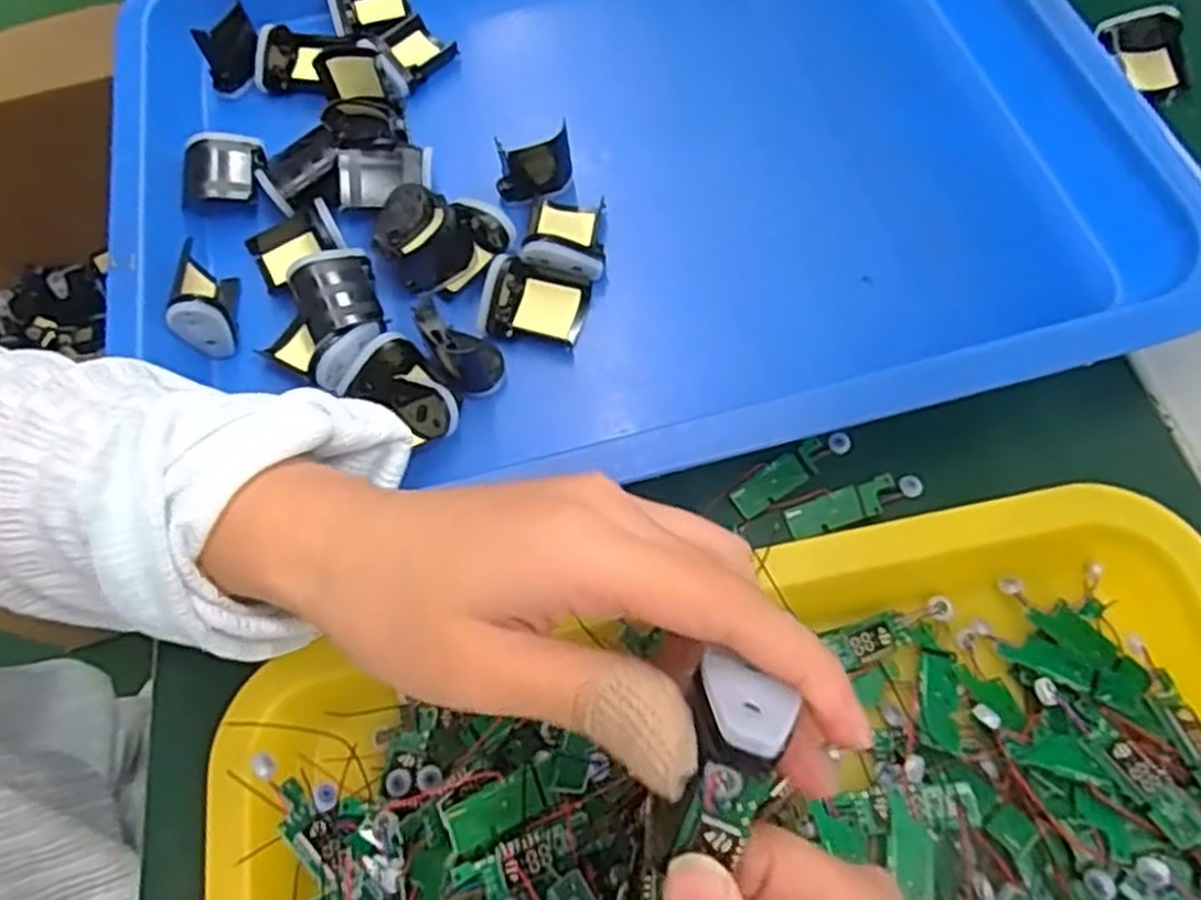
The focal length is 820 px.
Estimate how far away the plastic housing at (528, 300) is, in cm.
34.9
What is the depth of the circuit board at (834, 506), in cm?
31.0
